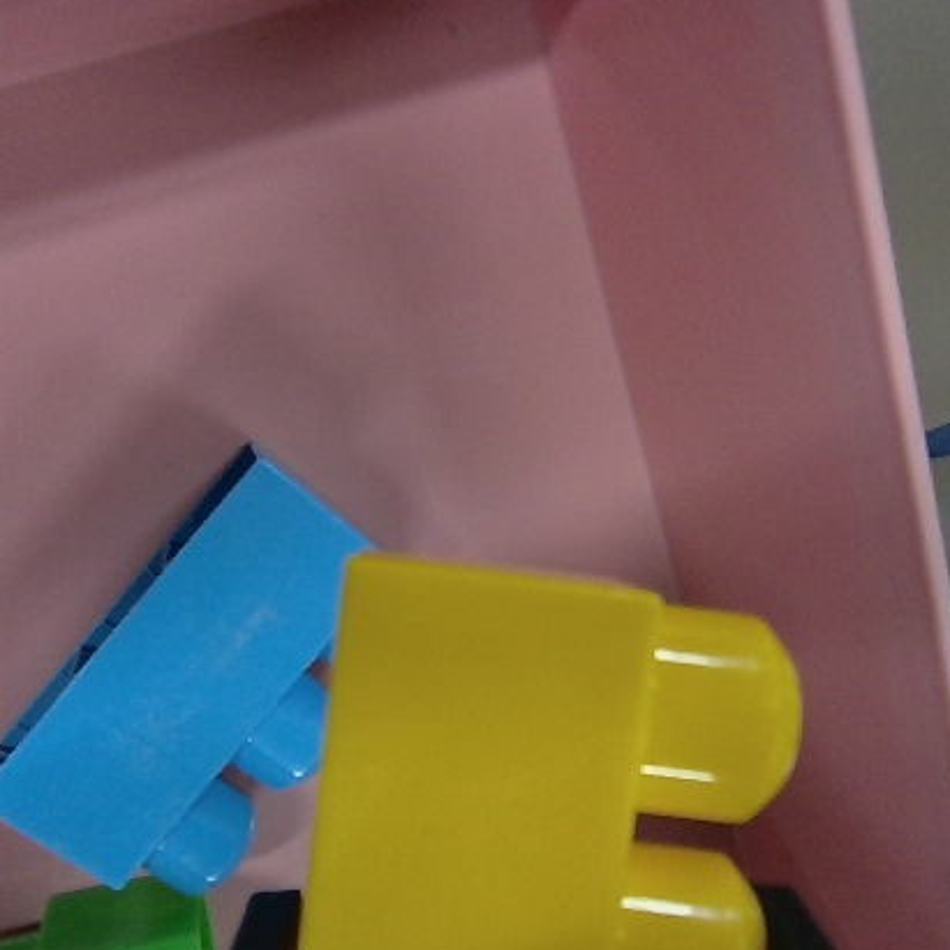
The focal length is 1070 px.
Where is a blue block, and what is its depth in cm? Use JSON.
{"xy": [190, 687], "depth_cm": 23.1}
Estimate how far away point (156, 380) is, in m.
0.249
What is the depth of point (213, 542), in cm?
22.6
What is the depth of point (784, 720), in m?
0.145
